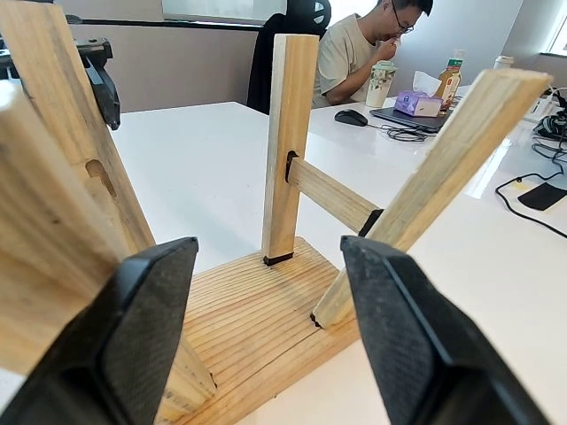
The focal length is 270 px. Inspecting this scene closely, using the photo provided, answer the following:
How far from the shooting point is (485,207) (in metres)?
0.476

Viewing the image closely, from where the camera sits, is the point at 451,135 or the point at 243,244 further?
the point at 243,244

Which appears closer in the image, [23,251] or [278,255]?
[23,251]

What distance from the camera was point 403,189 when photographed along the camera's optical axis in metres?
0.146

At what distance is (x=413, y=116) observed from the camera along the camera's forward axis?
0.890 metres

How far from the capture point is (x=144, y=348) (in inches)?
2.55

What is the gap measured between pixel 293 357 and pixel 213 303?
95 mm

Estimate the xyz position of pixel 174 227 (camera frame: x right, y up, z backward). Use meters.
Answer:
(-0.143, 0.000, -0.372)

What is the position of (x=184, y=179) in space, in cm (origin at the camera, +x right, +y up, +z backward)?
(-16.8, 8.8, -48.8)

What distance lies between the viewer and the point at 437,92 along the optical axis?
87.6 cm

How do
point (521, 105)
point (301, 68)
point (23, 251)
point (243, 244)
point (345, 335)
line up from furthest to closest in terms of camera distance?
point (243, 244), point (345, 335), point (301, 68), point (521, 105), point (23, 251)

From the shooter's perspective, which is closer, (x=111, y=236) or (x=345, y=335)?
(x=111, y=236)

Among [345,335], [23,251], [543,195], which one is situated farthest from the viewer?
[543,195]

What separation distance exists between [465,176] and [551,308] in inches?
12.00

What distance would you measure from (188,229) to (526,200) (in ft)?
1.986

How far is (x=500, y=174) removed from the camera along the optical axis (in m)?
0.592

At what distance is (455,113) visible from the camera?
11.9 cm

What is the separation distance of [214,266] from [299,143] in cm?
17.2

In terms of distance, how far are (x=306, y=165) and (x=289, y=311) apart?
143mm

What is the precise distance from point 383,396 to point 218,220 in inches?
13.61

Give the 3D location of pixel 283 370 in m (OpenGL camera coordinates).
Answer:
(0.006, -0.119, -0.225)

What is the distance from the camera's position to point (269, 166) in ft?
0.818

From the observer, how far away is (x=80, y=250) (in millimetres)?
68
